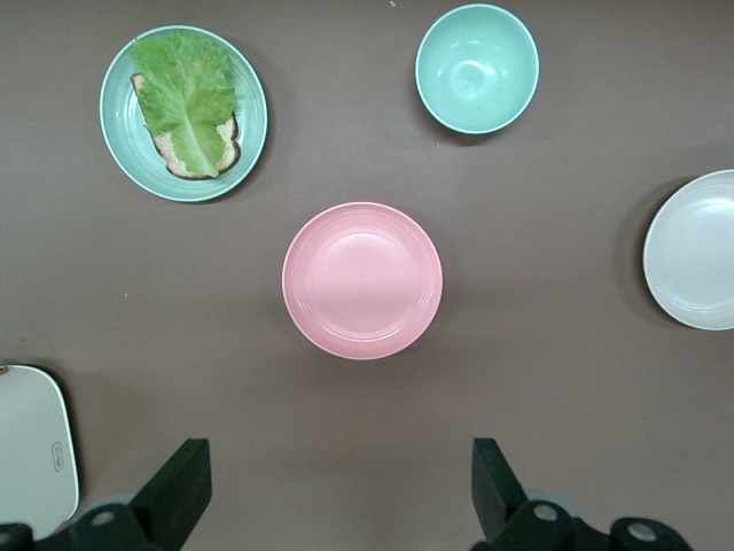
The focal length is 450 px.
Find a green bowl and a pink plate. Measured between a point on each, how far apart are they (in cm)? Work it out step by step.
Green bowl: at (477, 63), depth: about 52.1 cm
Pink plate: at (362, 278), depth: about 57.2 cm
Gap in the image plane: about 28.7 cm
Depth gap = 57.2 - 52.1 = 5.1 cm
Total distance = sqrt(gap in the image plane^2 + depth gap^2) = sqrt(28.7^2 + 5.1^2) = 29.1 cm
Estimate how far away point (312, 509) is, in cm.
62.6
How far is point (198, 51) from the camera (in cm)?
51.1
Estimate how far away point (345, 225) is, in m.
0.557
